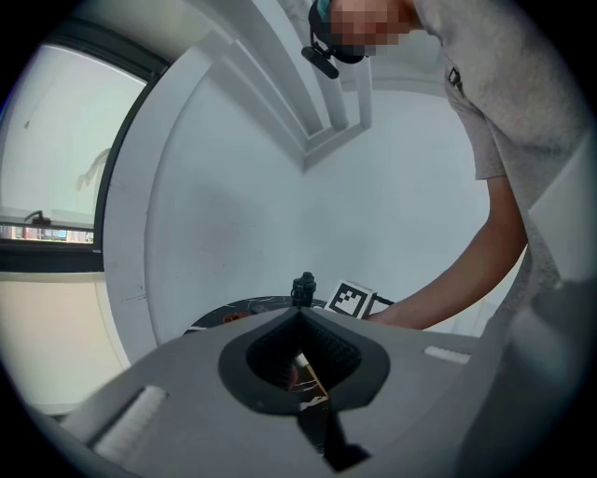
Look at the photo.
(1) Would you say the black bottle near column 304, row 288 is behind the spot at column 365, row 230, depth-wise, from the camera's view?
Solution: no
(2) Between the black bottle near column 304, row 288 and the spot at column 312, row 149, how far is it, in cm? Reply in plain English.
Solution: The spot at column 312, row 149 and the black bottle near column 304, row 288 are 115.7 cm apart.
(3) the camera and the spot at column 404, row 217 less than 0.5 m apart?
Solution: no
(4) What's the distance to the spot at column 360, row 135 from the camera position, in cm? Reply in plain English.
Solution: The spot at column 360, row 135 sits 93.7 cm from the camera.
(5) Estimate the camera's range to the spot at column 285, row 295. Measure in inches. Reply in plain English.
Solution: The spot at column 285, row 295 sits 41.0 in from the camera.
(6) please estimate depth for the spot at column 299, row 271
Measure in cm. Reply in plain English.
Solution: The camera is separated from the spot at column 299, row 271 by 111.0 cm.
